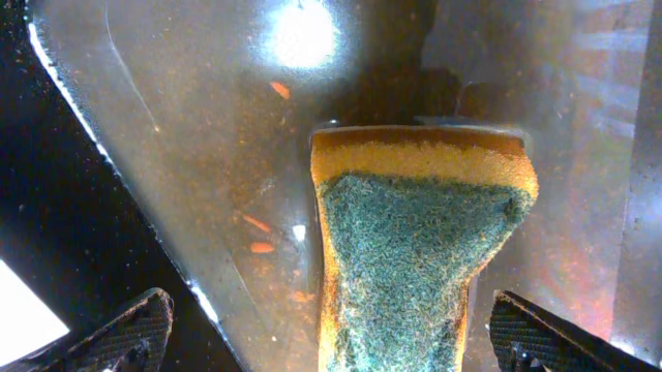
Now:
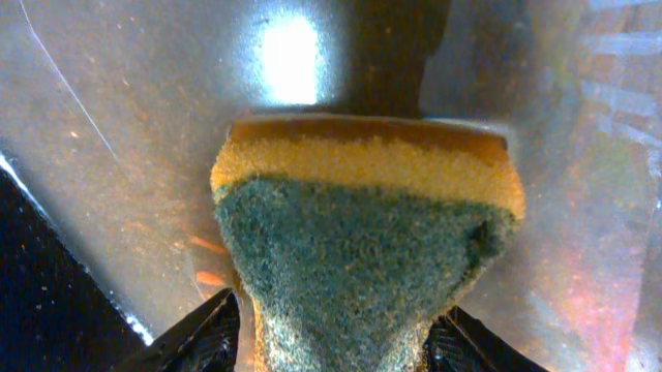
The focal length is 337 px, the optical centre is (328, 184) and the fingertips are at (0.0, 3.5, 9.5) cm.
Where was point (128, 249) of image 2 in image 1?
[193, 223]
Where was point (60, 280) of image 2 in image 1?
[140, 245]
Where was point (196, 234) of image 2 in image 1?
[249, 213]
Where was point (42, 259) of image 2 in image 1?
[129, 227]
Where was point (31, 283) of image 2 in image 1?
[121, 246]
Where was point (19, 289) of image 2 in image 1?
[113, 252]
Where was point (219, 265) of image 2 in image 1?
[267, 238]
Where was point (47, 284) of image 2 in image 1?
[132, 248]
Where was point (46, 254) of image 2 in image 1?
[131, 223]
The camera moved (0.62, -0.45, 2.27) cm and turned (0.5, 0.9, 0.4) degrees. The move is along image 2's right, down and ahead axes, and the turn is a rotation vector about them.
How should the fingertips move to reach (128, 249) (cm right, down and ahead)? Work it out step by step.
Same point in image 1: (193, 223)
Lens distortion: small
Without the rotation = (193, 223) rotated by (-0.5, -0.9, -0.4) degrees = (187, 227)
Parallax in x = 187 − 128 = 59 px
Pixels from centre = 187 − 328 = -141 px
Depth = (focal length × move right − pixels from centre × move ahead) / parallax = (337 × 0.62 − (-141) × 2.27) / 59 = (208.94 − (-320.07)) / 59 = 529.01 / 59 = 9.0 cm
Right of the camera = (x − centre x) × depth / focal length = (128 − 328) × 9.0 / 337 = -5.3 cm
Down from the camera = (y − centre y) × depth / focal length = (249 − 184) × 9.0 / 337 = 1.7 cm
From the fingertips = (right, down, depth) − fingertips = (-5.3, 1.7, 9.0) − (0.0, 3.5, 9.5) = (-5.3, -1.8, -0.5) cm
If I closed now, would that point be between the fingertips? no
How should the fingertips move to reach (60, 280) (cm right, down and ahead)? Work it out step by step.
Same point in image 1: (140, 245)
Lens distortion: small
Without the rotation = (140, 245) rotated by (-0.5, -0.9, -0.4) degrees = (133, 250)
Parallax in x = 133 − 60 = 73 px
Pixels from centre = 133 − 328 = -195 px
Depth = (focal length × move right − pixels from centre × move ahead) / parallax = (337 × 0.62 − (-195) × 2.27) / 73 = (208.94 − (-442.65)) / 73 = 651.59 / 73 = 8.9 cm
Right of the camera = (x − centre x) × depth / focal length = (60 − 328) × 8.9 / 337 = -7.1 cm
Down from the camera = (y − centre y) × depth / focal length = (280 − 184) × 8.9 / 337 = 2.5 cm
From the fingertips = (right, down, depth) − fingertips = (-7.1, 2.5, 8.9) − (0.0, 3.5, 9.5) = (-7.1, -1.0, -0.6) cm
If I closed now, would that point be between the fingertips? no
